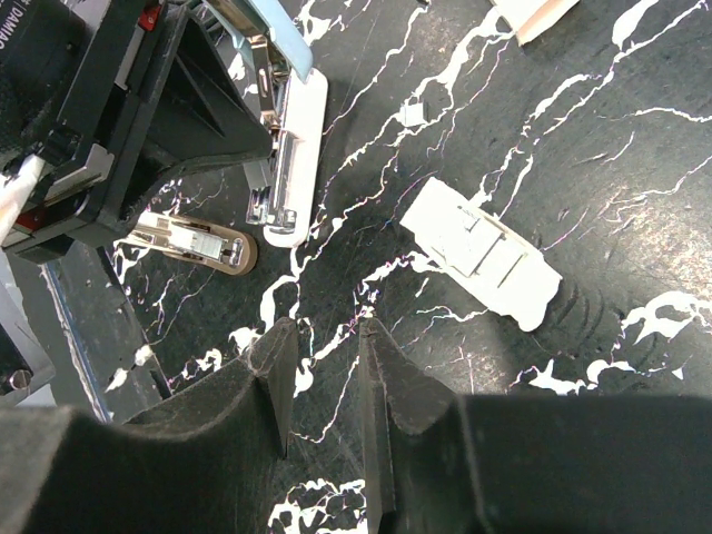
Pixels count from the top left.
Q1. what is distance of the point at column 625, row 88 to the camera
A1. approx. 20.4 cm

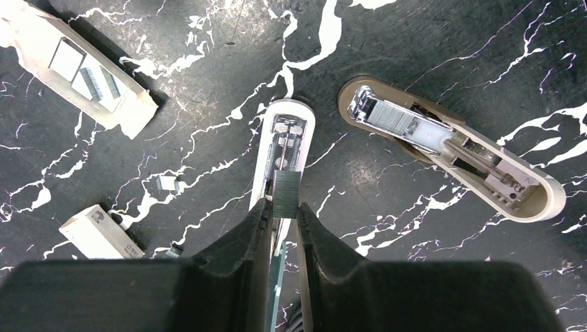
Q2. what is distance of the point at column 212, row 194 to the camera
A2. approx. 21.1 cm

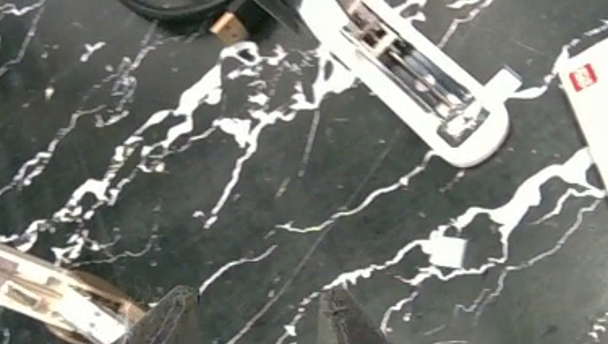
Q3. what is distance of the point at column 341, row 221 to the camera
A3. approx. 29.2 cm

